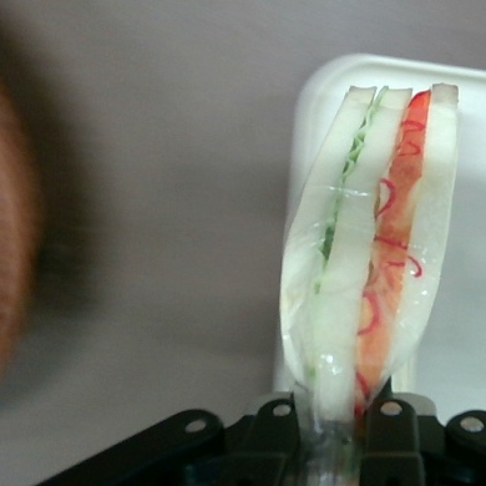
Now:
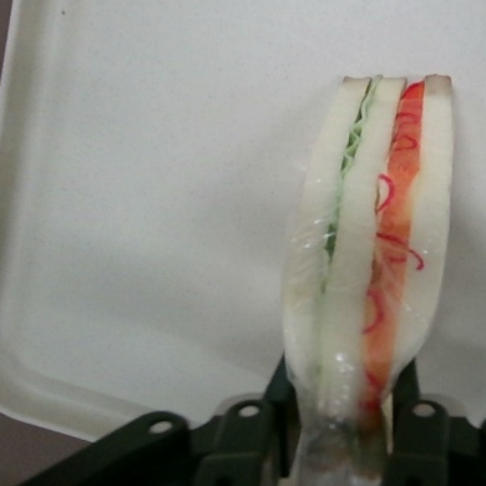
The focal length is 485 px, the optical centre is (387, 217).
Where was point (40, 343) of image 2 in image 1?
hidden
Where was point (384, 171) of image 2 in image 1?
moved
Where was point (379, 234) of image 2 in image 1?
moved
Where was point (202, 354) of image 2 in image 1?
hidden
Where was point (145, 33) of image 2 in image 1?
hidden
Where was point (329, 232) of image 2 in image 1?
moved
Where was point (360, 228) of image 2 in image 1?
moved
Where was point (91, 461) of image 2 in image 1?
on the gripper
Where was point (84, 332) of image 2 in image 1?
hidden
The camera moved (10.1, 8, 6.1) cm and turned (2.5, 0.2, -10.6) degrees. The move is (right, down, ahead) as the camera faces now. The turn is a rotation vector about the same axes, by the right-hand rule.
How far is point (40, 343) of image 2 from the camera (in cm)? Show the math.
In image 1: hidden, so can't triangulate
Depth by eye ≈ 23.4 cm
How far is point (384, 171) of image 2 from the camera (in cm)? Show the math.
In image 1: it moved, so can't triangulate
Depth by eye ≈ 15.3 cm
